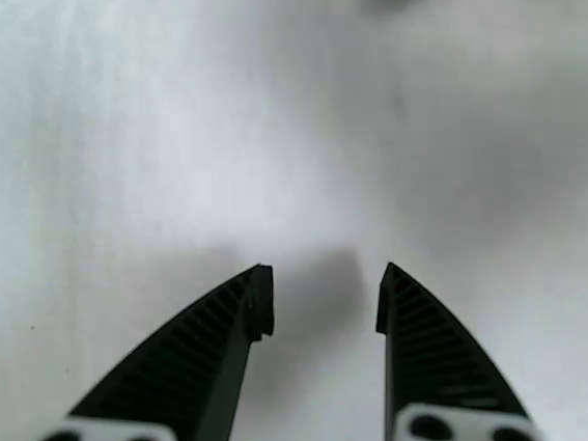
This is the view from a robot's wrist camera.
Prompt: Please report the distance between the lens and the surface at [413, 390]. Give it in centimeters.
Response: approximately 8 cm

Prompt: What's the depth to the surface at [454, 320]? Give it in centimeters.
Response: approximately 10 cm

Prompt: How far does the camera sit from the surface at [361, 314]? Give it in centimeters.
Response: approximately 14 cm

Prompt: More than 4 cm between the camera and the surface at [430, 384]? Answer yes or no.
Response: yes

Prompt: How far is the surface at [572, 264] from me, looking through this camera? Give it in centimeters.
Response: approximately 13 cm

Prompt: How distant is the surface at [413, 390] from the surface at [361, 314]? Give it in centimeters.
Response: approximately 5 cm

